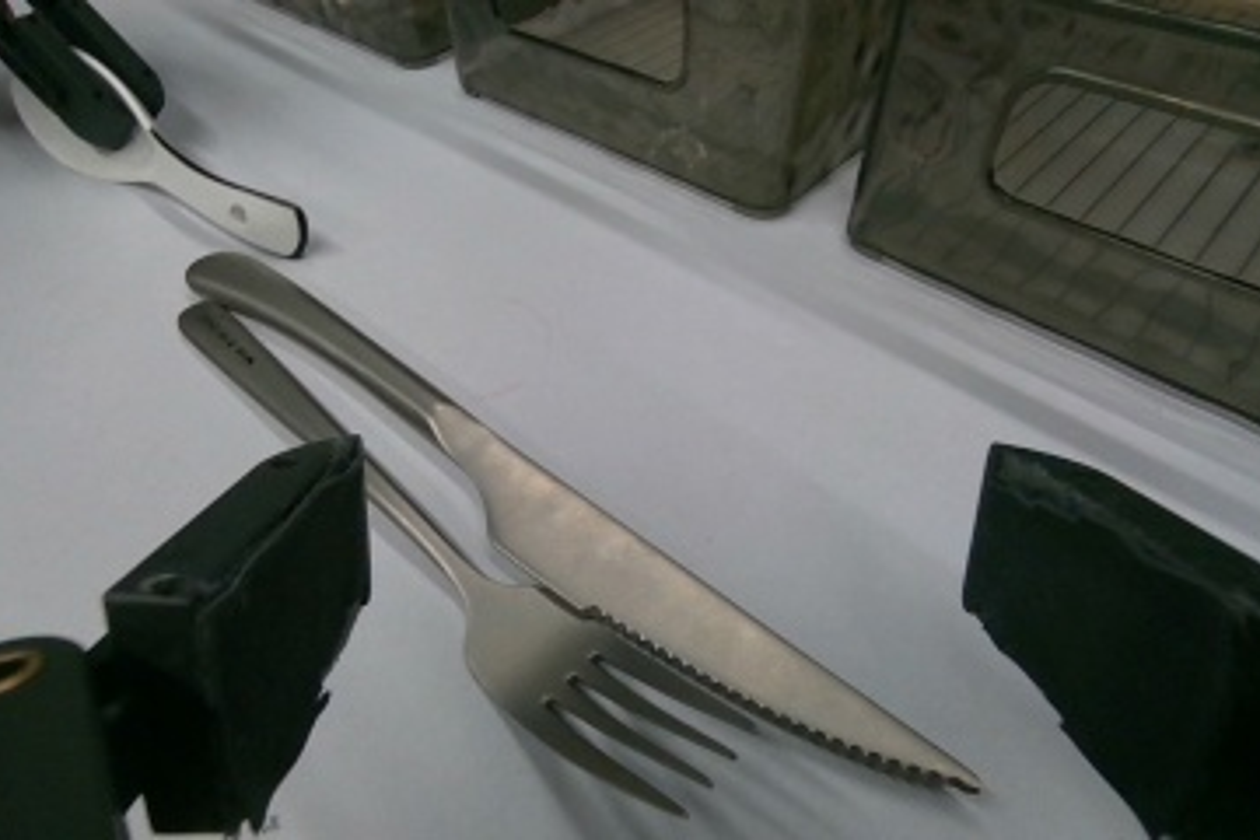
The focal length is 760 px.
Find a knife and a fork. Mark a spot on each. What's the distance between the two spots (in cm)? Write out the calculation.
Knife: pixel (551, 533), depth ≈ 16.0 cm
Fork: pixel (551, 659), depth ≈ 14.1 cm
Offset in the image plane ≈ 2.1 cm
Depth offset = 16.0 - 14.1 = 1.9 cm
Straight-line distance = √(offset in the image plane² + depth offset²) = √(2.1² + 1.9²) = 2.8 cm
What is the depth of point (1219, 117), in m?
0.144
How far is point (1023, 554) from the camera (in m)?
0.088
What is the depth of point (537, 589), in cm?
15.2
